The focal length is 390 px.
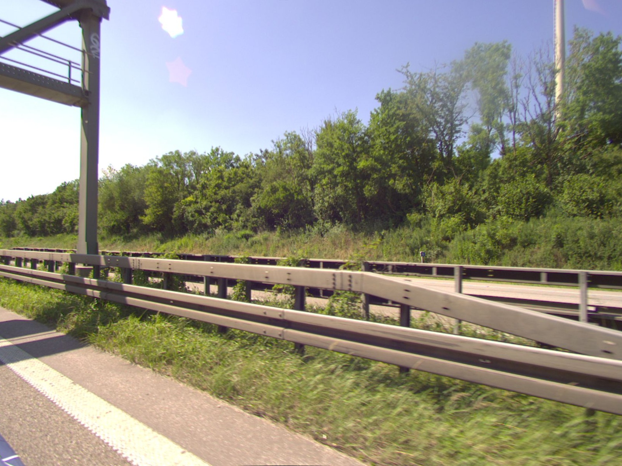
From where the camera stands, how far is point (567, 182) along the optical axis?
28041mm

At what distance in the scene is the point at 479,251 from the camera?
24.7 m

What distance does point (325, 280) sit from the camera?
59.5 feet

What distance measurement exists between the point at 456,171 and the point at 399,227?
7.43 metres

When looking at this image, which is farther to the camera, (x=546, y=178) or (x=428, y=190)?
(x=428, y=190)

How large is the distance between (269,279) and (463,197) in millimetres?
17880

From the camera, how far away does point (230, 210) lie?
45.3 metres

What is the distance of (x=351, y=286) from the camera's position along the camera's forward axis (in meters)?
15.5

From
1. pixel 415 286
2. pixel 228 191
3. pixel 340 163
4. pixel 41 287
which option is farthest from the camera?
pixel 228 191

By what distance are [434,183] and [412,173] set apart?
6.61 feet

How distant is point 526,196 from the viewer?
86.5 ft

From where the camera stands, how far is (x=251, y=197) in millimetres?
44966

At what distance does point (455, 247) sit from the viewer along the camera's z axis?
26.5 m

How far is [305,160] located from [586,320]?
3884cm

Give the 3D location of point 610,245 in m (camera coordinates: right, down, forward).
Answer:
(15.31, 0.62, 20.93)

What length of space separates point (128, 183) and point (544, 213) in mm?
54680

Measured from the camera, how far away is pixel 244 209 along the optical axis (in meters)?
46.2

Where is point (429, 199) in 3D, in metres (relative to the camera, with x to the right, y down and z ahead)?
(9.41, -2.60, 31.60)

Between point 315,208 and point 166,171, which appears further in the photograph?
point 166,171

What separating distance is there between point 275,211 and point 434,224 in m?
19.1

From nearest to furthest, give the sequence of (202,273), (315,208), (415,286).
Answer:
(415,286) < (202,273) < (315,208)

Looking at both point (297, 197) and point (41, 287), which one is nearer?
point (41, 287)

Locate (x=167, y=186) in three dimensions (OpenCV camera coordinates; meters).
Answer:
(-19.37, -6.00, 51.02)
